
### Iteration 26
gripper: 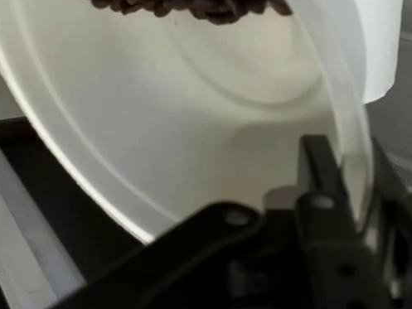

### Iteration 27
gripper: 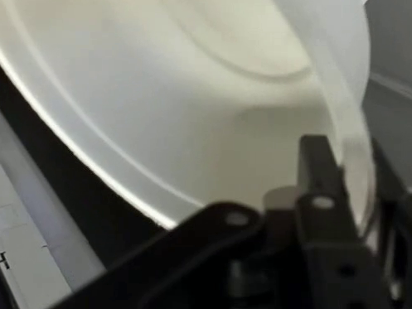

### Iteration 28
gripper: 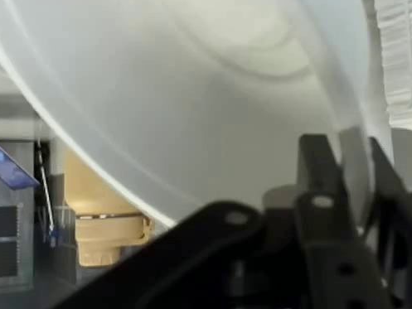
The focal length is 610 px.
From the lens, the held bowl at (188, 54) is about 23.7 centimetres away.
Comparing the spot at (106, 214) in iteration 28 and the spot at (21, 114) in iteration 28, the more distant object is the spot at (21, 114) in iteration 28.
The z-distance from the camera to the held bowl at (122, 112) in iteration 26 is 23.9 centimetres.
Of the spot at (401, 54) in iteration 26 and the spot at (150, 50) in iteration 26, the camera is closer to the spot at (150, 50) in iteration 26.
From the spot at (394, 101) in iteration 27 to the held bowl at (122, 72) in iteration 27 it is 32.5 centimetres.
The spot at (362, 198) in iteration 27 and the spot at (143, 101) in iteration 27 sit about 12.1 centimetres from each other.
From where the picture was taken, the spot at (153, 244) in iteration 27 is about 11.3 centimetres away.
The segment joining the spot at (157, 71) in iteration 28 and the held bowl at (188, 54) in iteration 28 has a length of 1.4 centimetres.
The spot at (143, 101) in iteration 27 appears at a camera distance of 24.1 centimetres.
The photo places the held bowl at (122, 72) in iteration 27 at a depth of 23.9 centimetres.
